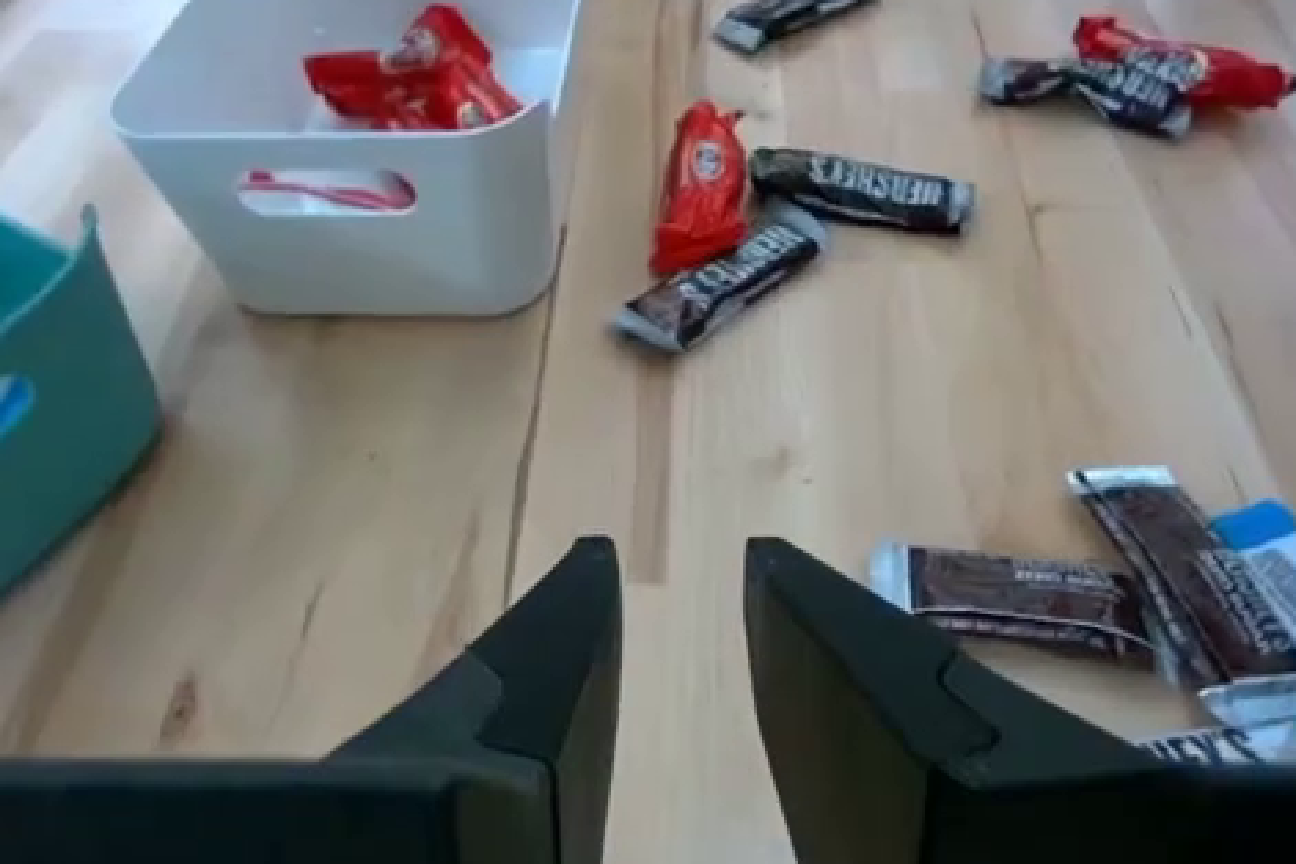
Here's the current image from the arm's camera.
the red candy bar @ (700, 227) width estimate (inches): 1.2
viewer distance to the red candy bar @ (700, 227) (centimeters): 31.5
